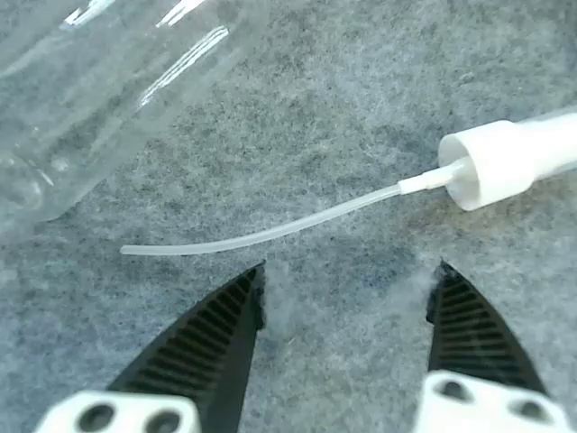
Using depth, how far is the tube at <270, 234> from point <141, 20>?
[1] 2 centimeters
[2] 4 centimeters
[3] 8 centimeters
Answer:
[3]
Say the depth of the tube at <270, 234>.
[1] 13 centimeters
[2] 7 centimeters
Answer:
[1]
Find the depth of point <147, 22>.
[1] 10 centimeters
[2] 20 centimeters
[3] 28 centimeters
[4] 14 centimeters
Answer:
[4]
